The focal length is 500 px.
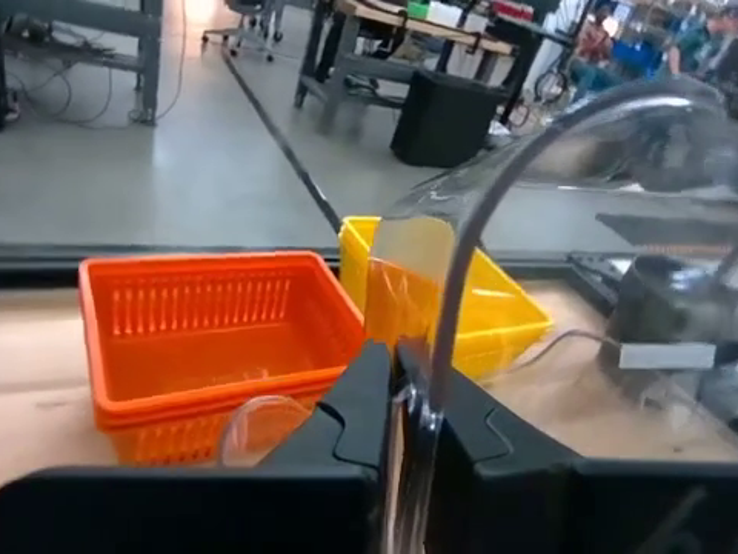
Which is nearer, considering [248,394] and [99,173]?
[248,394]

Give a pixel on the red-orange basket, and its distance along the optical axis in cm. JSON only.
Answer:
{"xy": [219, 333], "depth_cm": 34.9}

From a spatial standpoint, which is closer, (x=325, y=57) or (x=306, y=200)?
(x=306, y=200)

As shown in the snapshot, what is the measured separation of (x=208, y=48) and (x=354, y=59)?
1908 mm

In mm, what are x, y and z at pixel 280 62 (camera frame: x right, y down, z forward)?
(-841, -2028, 4687)

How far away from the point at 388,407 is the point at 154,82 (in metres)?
3.122

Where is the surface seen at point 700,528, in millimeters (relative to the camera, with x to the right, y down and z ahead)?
(24, 18, 37)

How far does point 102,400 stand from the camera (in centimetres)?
21.6

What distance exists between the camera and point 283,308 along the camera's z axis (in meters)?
0.364

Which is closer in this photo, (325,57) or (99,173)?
(99,173)

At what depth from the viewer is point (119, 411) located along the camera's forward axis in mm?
215

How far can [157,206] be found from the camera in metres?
2.104

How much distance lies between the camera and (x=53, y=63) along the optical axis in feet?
9.030

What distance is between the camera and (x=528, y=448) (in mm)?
63

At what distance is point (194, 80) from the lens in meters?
3.617

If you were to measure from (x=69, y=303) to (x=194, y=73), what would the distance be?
12.849 feet

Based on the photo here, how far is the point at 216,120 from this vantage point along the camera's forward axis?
3.104 meters

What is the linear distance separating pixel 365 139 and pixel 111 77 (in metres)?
1.713

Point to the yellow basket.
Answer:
[474,300]
